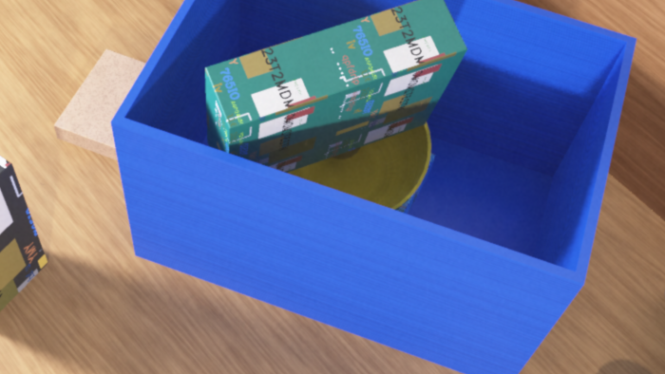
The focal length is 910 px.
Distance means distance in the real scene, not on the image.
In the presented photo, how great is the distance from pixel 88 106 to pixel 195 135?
0.122 m

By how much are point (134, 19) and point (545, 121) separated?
1.581 feet

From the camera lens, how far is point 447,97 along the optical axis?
944 mm

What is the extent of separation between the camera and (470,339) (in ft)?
2.628

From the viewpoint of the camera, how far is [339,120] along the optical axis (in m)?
0.762

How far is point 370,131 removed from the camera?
2.712 ft

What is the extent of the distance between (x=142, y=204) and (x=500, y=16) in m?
0.364

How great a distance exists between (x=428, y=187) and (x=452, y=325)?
21.3 centimetres

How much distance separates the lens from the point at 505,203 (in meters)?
0.966

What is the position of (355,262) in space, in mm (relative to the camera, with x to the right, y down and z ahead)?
(19, 63, 759)

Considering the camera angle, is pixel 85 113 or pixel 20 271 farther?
pixel 85 113

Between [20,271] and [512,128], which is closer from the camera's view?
[20,271]

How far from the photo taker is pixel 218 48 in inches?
35.81

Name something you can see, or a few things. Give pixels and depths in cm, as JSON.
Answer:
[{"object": "box", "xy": [334, 86], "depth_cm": 70.0}]

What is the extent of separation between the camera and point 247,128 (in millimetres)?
695

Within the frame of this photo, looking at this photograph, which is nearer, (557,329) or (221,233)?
(221,233)

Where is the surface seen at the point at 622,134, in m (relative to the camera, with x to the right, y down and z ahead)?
(0.436, -0.079, 1.379)

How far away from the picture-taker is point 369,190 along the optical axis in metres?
0.907
